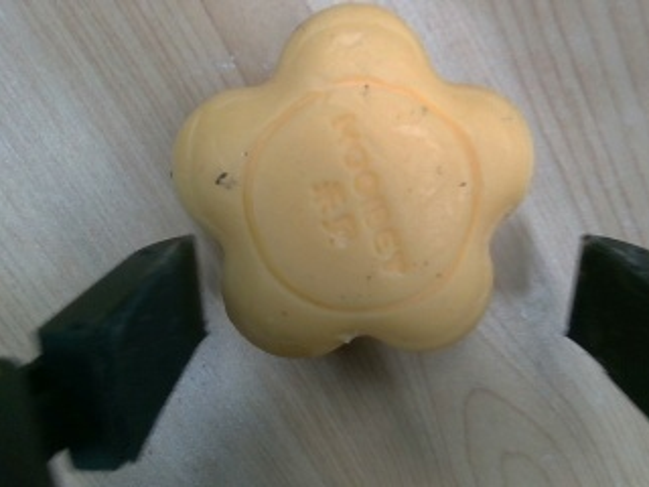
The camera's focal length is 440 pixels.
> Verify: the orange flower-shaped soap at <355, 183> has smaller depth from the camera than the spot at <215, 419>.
yep
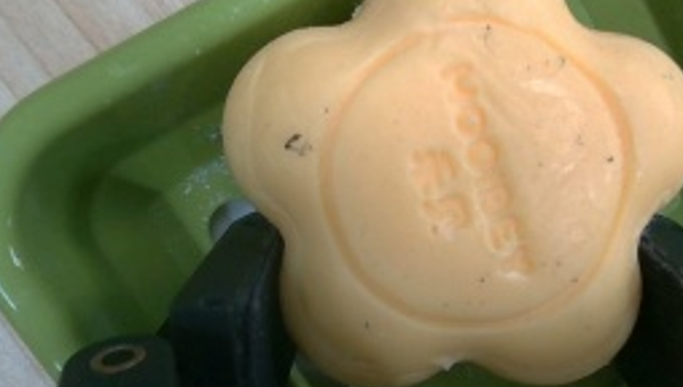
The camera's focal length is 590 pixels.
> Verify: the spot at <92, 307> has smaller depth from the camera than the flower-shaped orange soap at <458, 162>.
nope
